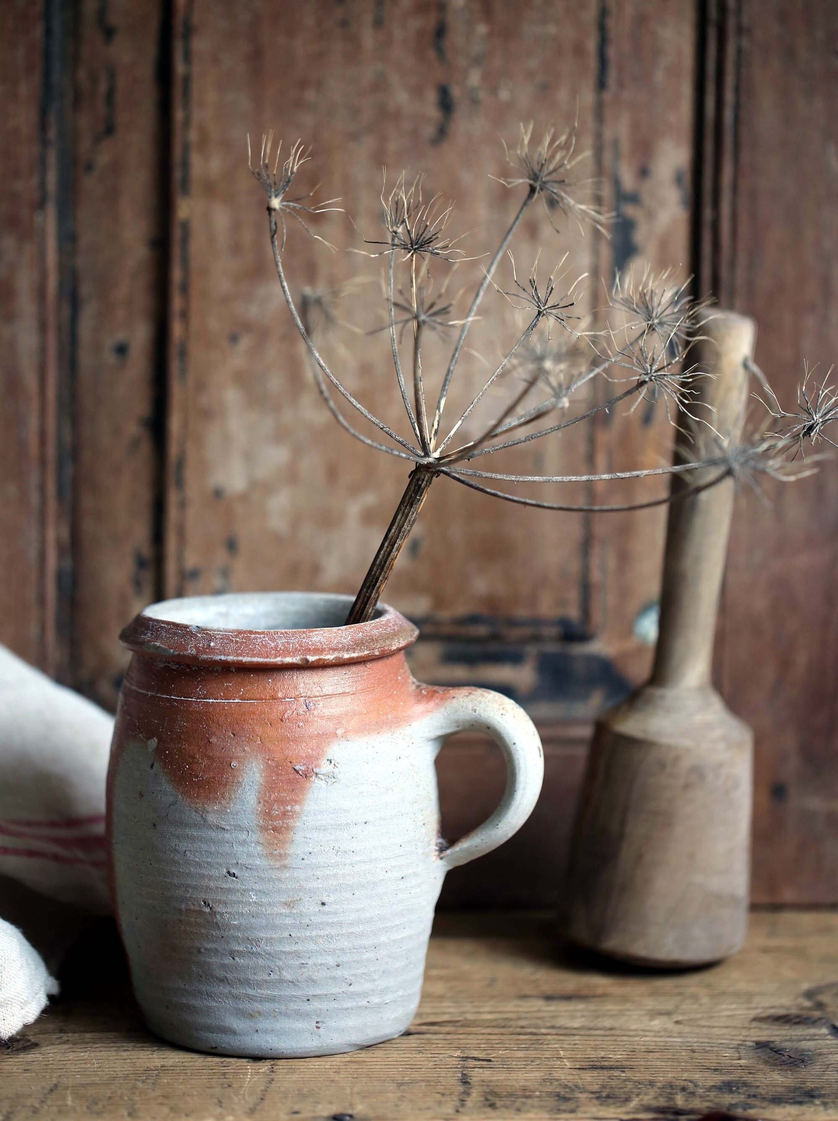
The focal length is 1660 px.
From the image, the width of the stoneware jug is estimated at 16 centimeters.
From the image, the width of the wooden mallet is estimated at 7 centimeters.
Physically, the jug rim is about 12 centimeters in length.
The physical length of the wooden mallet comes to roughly 30 centimeters.
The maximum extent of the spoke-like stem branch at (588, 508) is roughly 12 centimeters.
